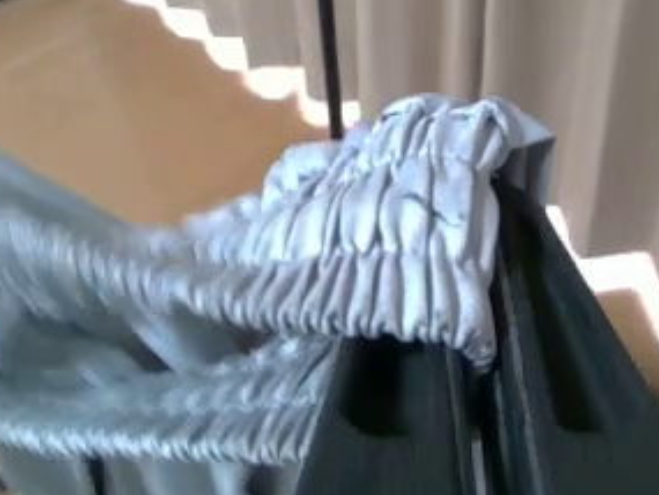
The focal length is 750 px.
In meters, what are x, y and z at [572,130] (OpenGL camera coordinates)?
(0.331, 0.158, -0.989)

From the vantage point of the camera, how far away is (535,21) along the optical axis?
0.93 m

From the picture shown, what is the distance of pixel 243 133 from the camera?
1526 mm

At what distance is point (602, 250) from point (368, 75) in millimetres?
487

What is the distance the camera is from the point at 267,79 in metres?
1.54

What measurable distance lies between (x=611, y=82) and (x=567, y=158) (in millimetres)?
176

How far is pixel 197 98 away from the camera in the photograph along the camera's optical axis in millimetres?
1594

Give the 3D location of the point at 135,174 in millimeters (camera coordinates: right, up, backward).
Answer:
(-368, 141, -1504)

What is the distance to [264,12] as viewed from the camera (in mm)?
1384

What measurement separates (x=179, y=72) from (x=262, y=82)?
8.46 inches

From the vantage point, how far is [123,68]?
171.0 centimetres

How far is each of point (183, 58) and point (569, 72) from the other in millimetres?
988

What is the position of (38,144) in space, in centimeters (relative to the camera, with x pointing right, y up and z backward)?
(-59.2, 21.3, -161.7)

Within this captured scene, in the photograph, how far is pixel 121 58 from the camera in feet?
5.70

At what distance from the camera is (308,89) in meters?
1.47

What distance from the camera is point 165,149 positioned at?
5.037 feet
